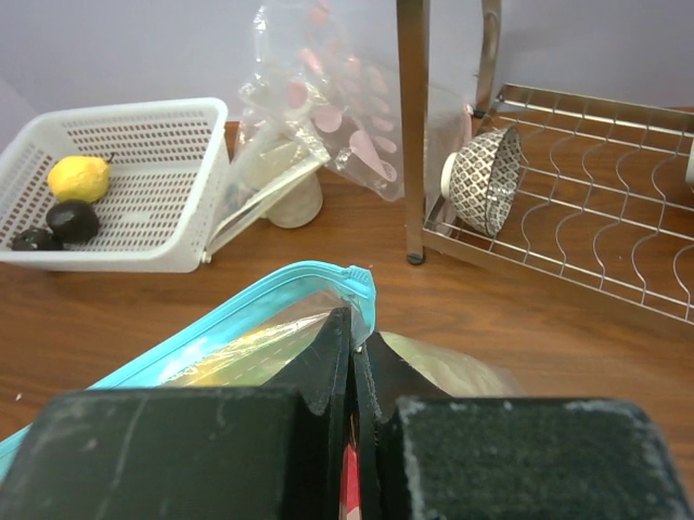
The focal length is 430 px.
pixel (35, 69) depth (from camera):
70.4 centimeters
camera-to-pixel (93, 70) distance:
68.3 centimeters
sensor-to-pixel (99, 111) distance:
62.7 centimeters
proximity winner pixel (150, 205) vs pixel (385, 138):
pixel (385, 138)
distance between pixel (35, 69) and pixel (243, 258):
51.4 centimeters
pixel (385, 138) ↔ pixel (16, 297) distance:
58.5 centimeters
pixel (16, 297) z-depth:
62.0 centimeters
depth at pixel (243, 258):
57.7 centimeters
